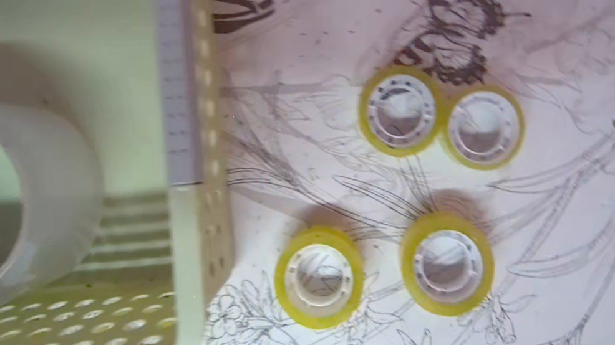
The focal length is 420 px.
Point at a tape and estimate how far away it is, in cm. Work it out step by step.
Location: (446, 247)
Opposite edges: (401, 264), (493, 264)
Size in the image = 493 − 401 = 92 px
Actual size ≈ 4.7 cm
Distance = focal length × actual size / size in the image = 420 × 4.7 / 92 = 21.5 cm
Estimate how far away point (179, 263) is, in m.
0.16
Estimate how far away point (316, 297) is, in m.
0.23
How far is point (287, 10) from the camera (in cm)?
24.1
